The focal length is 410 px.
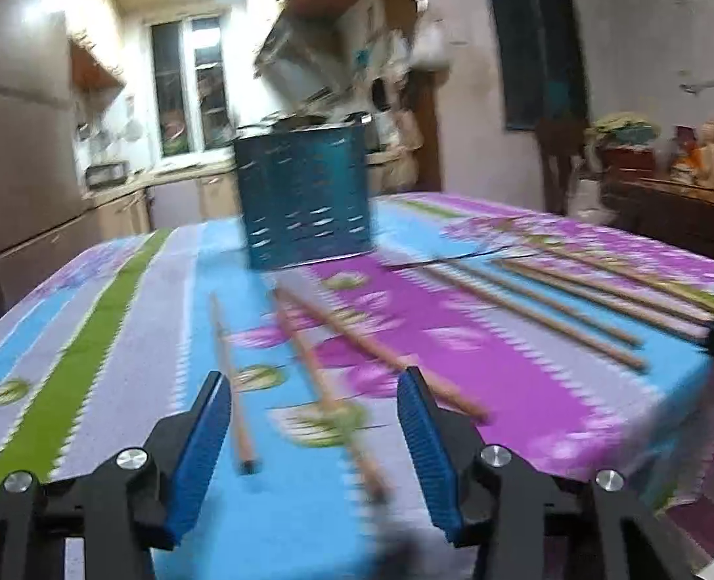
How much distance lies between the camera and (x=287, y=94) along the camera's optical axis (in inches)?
120.37

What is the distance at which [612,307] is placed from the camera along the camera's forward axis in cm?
25.3

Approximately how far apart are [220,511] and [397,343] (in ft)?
0.48

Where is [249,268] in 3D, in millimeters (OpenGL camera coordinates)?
(-112, 22, -415)

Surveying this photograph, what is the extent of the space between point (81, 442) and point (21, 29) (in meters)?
1.03

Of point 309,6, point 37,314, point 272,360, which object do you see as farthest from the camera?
point 309,6

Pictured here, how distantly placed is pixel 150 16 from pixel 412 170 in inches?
115.15

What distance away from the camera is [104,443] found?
0.16 m

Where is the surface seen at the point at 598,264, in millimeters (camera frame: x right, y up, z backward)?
(231, 23, -334)

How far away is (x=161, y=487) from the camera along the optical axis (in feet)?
0.22

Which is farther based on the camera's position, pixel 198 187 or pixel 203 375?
pixel 198 187

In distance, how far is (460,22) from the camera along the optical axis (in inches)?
54.39

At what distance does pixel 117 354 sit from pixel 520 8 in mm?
2209

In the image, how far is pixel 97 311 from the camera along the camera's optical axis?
1.072 ft

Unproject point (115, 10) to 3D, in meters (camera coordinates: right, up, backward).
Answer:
(-1.800, 2.191, -2.137)

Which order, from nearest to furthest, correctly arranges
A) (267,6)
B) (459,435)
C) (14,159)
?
(459,435), (14,159), (267,6)

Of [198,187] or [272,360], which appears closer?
[272,360]

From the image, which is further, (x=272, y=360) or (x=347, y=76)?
(x=347, y=76)

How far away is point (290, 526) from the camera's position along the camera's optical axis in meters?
0.12

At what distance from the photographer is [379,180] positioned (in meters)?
1.74

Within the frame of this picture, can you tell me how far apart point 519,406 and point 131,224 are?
215.4 centimetres

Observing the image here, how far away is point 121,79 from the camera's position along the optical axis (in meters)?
2.45

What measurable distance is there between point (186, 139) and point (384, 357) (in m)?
3.54
